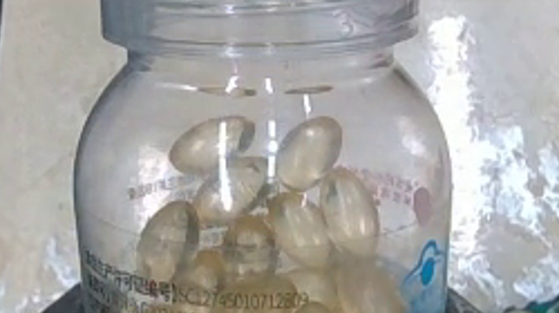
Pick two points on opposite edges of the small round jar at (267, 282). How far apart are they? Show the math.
Physical size: about 4.6 cm
Opposite edges: (83, 282), (443, 282)
Apparent size = 443 - 83 = 360 px
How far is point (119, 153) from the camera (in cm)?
10.2
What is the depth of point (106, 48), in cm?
36.1
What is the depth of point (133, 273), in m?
0.103
